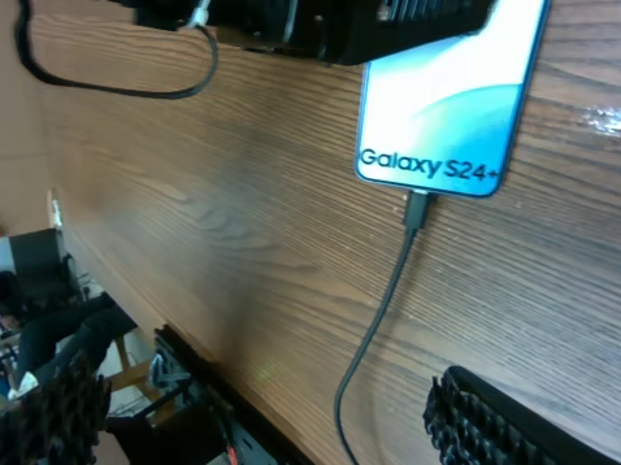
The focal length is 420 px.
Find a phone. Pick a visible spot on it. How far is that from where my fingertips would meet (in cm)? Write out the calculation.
Where the fingertips would meet: pixel (277, 386), depth ≈ 9.5 cm
Phone: pixel (444, 90), depth ≈ 22.0 cm
Ahead = object depth - fingertip depth = 22.0 - 9.5 = 12.5 cm
Right of the fingertips ≈ 8.8 cm
Down from the fingertips ≈ -10.9 cm
Straight-line distance = √(ahead² + right² + down²) = √(12.5² + 8.8² + (-10.9)²) = 18.8 cm
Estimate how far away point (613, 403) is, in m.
0.205
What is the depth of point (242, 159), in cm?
37.0
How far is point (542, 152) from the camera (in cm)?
20.2
